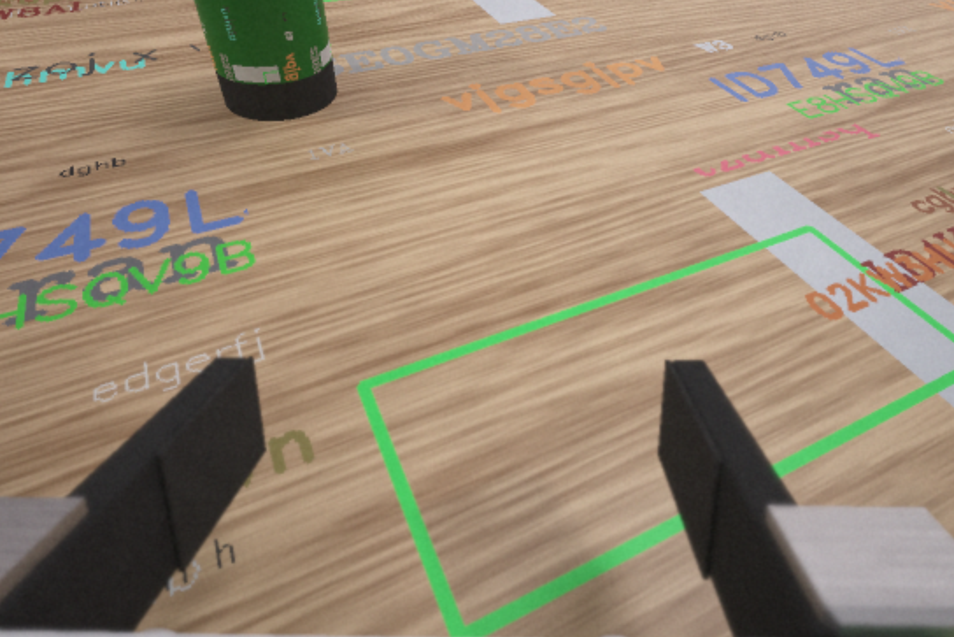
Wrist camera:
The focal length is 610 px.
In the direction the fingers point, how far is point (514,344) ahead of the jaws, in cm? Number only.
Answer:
5.3
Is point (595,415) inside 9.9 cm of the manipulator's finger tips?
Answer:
Yes
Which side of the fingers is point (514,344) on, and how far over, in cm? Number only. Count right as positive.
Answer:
0.9
